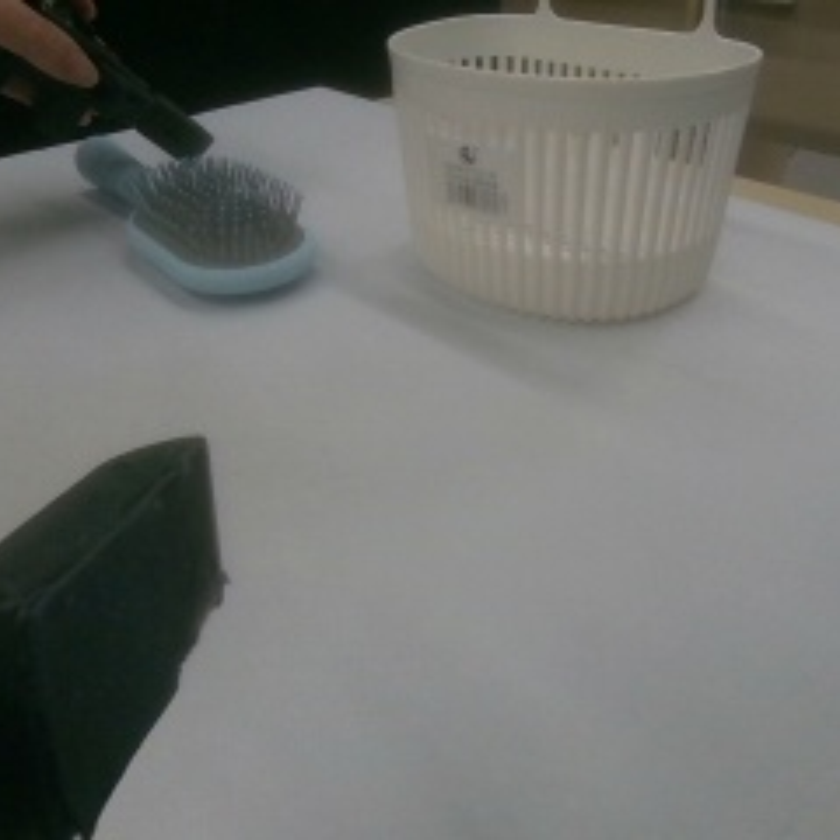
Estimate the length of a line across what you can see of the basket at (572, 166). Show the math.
Physical size ≈ 13.6 cm
Edges: (404, 161), (733, 161)
Size in pixels = 733 - 404 = 329 px
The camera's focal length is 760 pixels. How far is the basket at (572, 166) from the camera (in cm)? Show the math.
Distance = focal length * physical size / size in pixels = 760 * 13.6 / 329 = 31.4 cm
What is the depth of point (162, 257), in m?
0.354
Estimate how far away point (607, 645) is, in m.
0.198
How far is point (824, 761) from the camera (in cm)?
17.2
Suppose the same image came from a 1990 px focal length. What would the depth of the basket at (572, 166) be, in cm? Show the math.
Distance = focal length * physical size / size in pixels = 1990 * 13.6 / 329 = 82.3 cm
